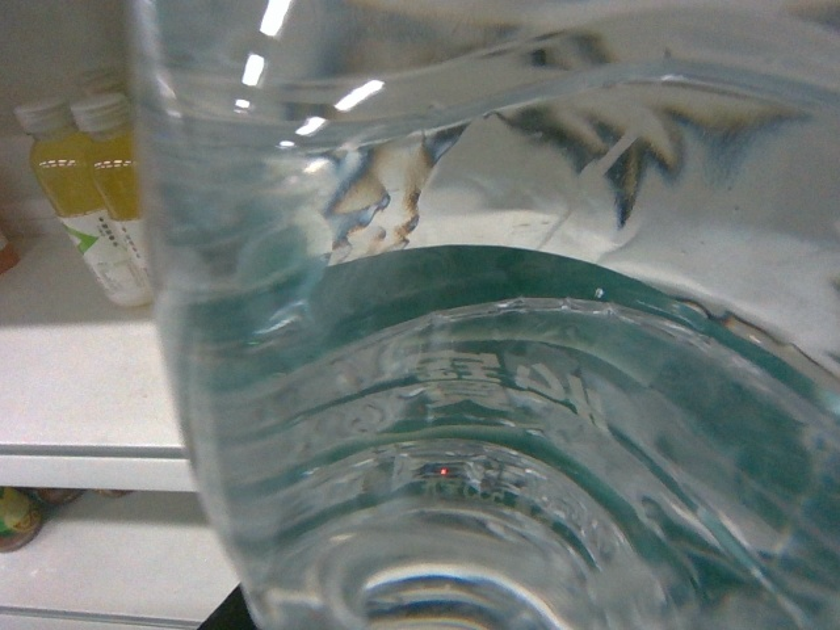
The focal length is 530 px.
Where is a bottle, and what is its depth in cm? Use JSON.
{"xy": [59, 147], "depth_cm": 41.7}
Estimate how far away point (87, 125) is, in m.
0.38
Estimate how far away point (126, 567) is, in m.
0.62
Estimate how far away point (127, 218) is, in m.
0.42
